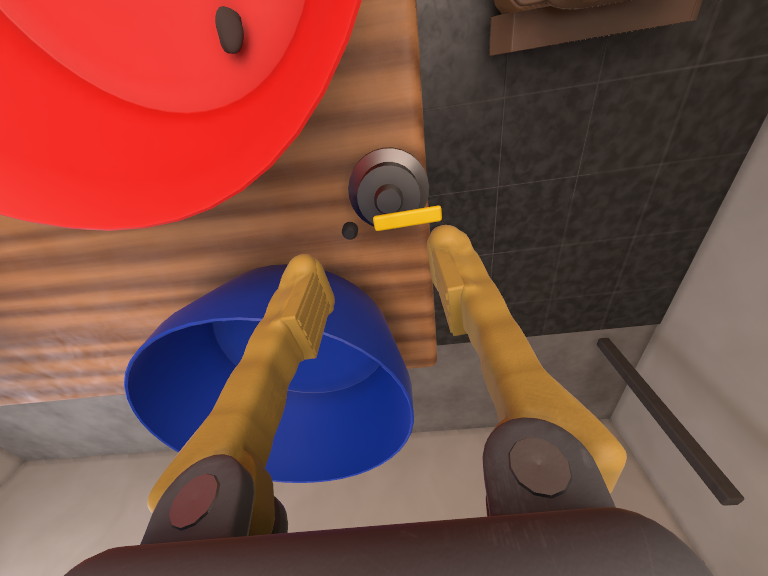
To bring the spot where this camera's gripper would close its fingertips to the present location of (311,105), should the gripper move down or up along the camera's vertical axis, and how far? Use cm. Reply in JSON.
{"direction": "up", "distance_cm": 10.2}

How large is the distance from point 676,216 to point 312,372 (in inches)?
62.12

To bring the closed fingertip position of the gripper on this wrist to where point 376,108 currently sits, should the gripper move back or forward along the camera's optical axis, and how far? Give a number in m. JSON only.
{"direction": "forward", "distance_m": 0.193}

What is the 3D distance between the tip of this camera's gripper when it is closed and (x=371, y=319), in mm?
251

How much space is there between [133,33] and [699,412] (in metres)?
2.228

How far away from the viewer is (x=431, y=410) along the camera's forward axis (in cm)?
207.1

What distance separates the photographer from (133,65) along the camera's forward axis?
0.302m

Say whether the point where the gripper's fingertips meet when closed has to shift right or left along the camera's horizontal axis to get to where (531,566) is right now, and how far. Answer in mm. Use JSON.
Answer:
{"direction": "right", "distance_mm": 19}

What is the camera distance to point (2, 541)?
2024 millimetres

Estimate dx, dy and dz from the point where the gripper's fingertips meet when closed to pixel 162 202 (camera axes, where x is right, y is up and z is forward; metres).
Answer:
(-0.170, 0.059, 0.101)

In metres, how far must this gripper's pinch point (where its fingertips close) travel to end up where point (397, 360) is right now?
0.253

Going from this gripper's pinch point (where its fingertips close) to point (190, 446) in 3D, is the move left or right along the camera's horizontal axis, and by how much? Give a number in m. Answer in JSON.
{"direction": "left", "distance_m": 0.043}

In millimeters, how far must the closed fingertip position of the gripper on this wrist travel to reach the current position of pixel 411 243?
295

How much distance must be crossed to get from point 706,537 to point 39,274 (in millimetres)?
2618

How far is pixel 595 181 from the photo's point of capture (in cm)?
117.4

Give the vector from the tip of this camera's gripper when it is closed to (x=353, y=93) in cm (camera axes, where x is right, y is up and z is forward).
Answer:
(-3.0, 19.9, 18.6)

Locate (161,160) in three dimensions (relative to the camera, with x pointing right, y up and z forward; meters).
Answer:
(-0.200, 0.114, 0.271)

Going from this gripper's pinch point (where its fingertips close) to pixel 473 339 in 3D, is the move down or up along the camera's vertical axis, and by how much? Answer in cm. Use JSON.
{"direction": "down", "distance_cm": 2.4}

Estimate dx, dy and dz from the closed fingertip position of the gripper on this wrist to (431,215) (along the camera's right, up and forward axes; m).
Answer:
(0.049, 0.063, 0.161)

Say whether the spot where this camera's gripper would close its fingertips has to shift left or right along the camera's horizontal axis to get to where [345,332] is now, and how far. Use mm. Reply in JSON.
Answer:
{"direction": "left", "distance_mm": 38}
